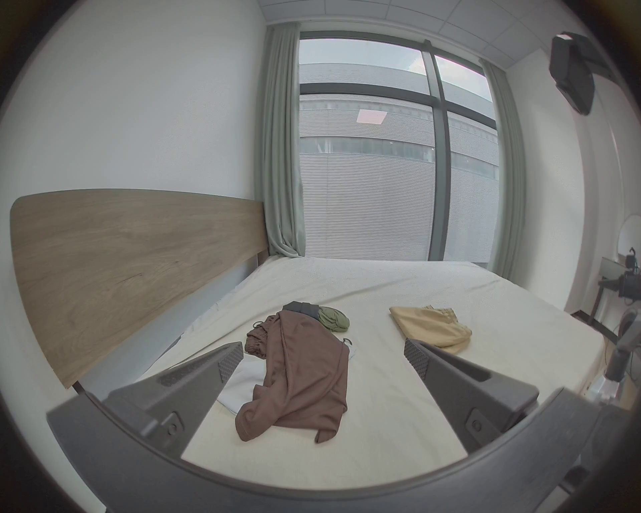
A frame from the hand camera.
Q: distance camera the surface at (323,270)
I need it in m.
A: 1.18 m.
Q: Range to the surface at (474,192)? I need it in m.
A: 1.33 m.
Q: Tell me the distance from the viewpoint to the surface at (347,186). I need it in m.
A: 1.44 m.
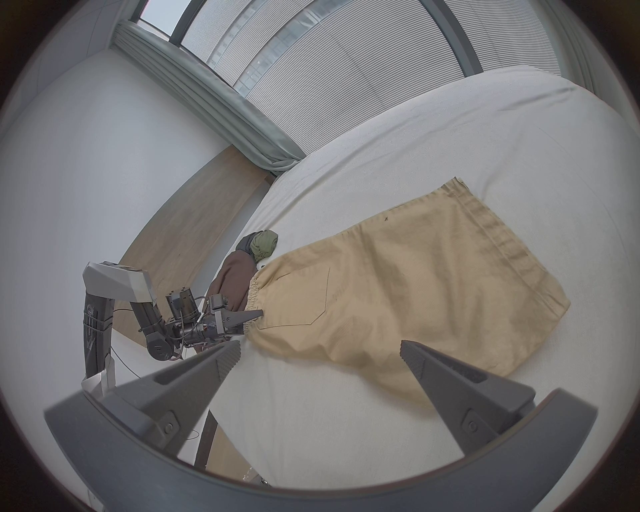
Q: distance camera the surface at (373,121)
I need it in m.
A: 0.76 m.
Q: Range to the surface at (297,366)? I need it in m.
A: 0.24 m.
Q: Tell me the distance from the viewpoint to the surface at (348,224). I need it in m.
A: 0.36 m.
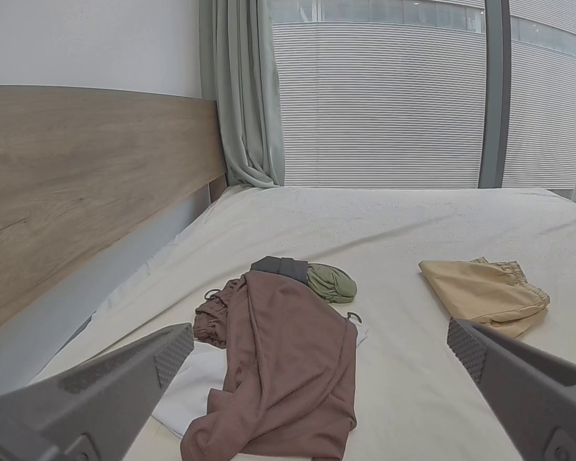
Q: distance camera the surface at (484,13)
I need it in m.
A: 1.06 m.
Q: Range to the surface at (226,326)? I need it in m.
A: 0.46 m.
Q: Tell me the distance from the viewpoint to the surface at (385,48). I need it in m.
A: 1.23 m.
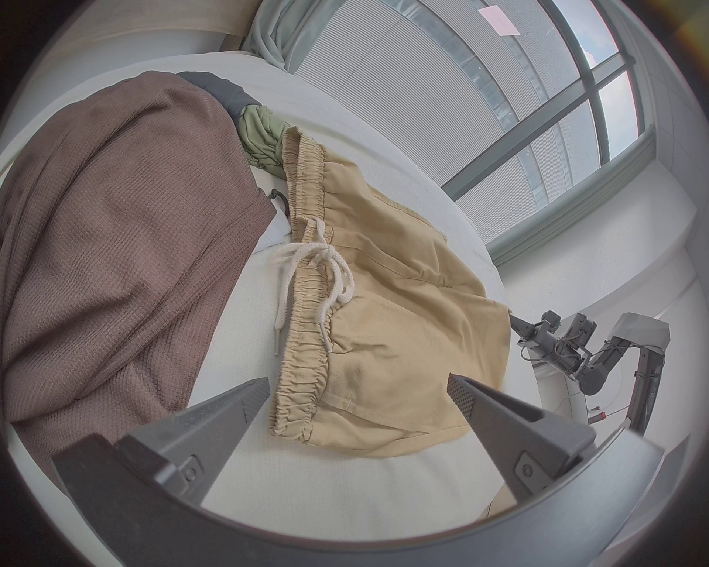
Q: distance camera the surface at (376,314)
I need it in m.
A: 0.18 m.
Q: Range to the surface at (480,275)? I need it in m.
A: 0.63 m.
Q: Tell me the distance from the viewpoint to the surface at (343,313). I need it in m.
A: 0.15 m.
